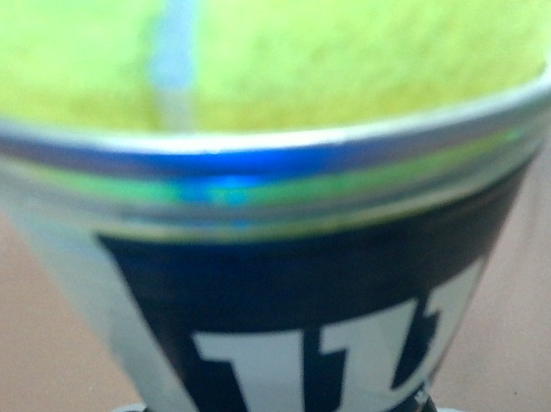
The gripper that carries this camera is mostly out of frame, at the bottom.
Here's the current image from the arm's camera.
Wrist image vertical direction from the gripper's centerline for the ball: up
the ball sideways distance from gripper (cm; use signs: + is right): -2.1
